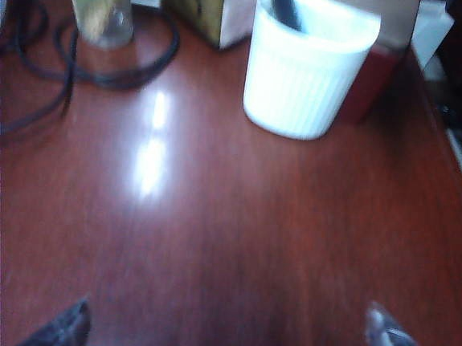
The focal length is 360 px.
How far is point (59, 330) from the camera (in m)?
0.08
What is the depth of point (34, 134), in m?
0.28
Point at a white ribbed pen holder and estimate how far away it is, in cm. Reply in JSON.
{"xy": [300, 73], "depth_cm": 26.5}
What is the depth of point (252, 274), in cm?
25.4
